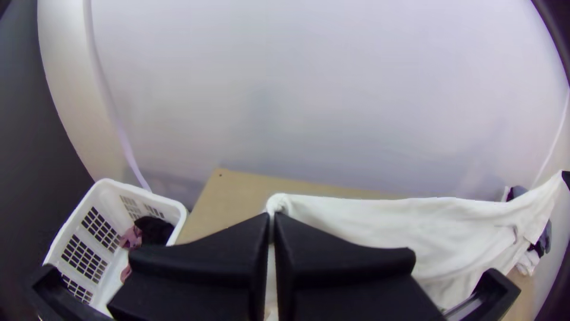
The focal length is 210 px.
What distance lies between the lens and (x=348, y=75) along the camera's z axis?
369 millimetres

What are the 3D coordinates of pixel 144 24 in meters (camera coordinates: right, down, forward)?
(-0.308, -0.343, 0.341)

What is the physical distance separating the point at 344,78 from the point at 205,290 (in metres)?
0.43

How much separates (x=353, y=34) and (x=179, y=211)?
1.806 ft

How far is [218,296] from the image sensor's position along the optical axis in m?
0.04

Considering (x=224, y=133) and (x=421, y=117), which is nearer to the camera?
(x=421, y=117)

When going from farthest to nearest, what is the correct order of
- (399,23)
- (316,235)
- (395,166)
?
1. (395,166)
2. (399,23)
3. (316,235)

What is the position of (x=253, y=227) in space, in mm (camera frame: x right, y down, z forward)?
(-6, 24, 76)

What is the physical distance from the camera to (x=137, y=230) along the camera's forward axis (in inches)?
22.14

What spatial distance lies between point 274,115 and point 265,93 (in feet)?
0.19

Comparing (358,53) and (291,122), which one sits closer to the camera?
(358,53)

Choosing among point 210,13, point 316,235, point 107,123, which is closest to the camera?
point 316,235

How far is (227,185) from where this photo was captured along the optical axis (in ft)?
1.66

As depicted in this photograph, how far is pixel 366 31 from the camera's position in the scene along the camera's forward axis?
0.30 meters

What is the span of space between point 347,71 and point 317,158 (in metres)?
0.24

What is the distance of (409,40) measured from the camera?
280mm

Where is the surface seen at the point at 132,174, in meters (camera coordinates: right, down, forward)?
(-0.599, 0.044, 0.743)

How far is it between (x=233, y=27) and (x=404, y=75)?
367 millimetres

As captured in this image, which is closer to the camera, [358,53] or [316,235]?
[316,235]

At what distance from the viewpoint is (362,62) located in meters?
0.34

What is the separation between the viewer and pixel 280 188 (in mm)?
497

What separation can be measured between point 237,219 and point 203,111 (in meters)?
0.28

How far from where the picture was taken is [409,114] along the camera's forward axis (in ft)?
1.26
